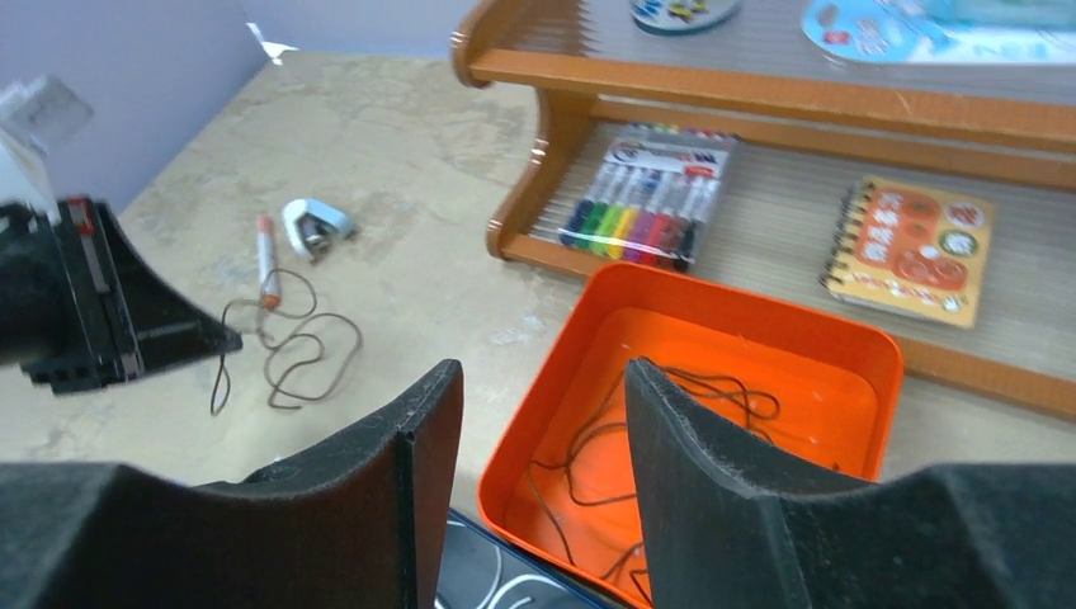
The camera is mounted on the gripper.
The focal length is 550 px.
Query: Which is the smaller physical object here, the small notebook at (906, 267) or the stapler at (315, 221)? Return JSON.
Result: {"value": "stapler"}
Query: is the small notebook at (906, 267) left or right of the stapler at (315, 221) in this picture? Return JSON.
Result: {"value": "right"}
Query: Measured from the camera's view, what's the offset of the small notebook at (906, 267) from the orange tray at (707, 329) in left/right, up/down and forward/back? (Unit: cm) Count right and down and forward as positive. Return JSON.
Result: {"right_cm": 11.5, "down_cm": -4.0, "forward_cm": -3.9}
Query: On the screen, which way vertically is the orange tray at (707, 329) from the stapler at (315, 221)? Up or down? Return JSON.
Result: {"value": "down"}
